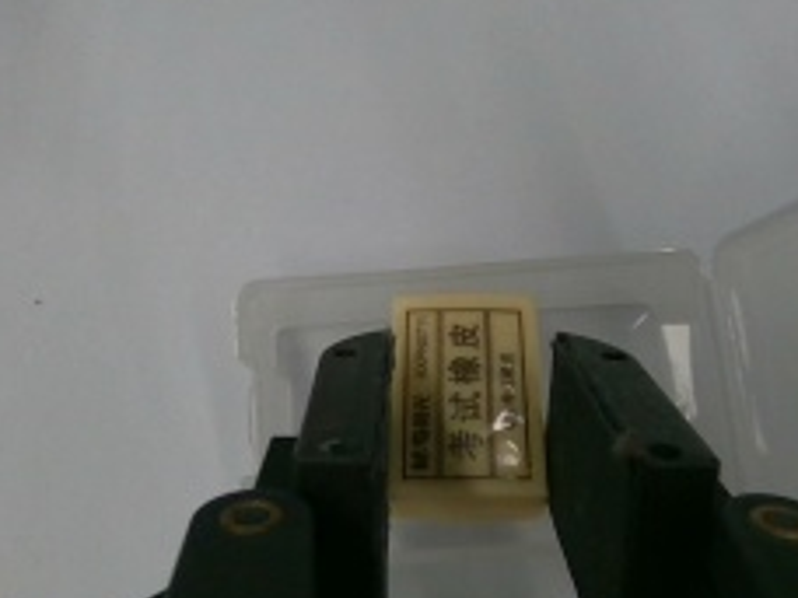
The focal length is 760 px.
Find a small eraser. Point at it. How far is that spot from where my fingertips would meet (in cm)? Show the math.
Where the fingertips would meet: pixel (454, 383), depth ~ 11.2 cm
Small eraser: pixel (463, 382), depth ~ 9.3 cm
Forward = object depth - fingertip depth = 9.3 - 11.2 = -1.9 cm
Right of the fingertips ~ 0.0 cm
Down from the fingertips ~ -0.1 cm
Total distance = sqrt(forward**2 + right**2 + down**2) = sqrt((-1.9)**2 + 0.0**2 + (-0.1)**2) = 1.9 cm
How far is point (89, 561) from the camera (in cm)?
12.7
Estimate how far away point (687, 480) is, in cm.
6.8
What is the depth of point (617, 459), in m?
0.071
